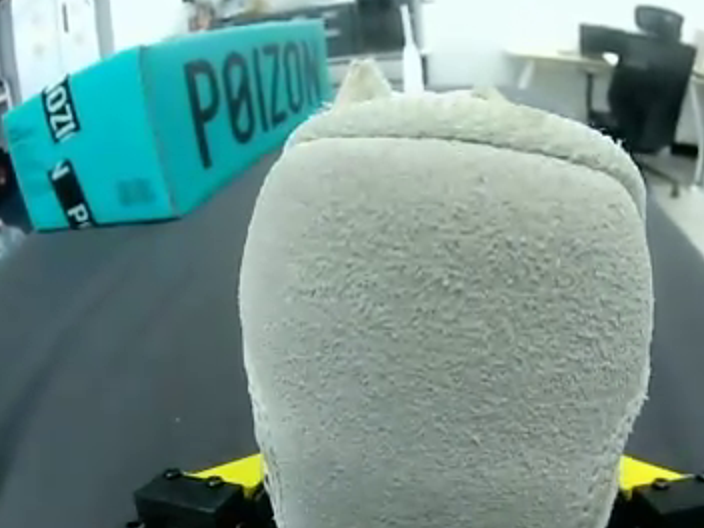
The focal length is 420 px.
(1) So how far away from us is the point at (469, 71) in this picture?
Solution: 2.71 m
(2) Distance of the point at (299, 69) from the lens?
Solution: 0.54 m
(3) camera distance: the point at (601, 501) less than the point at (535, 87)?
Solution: yes
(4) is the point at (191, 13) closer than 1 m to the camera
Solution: no
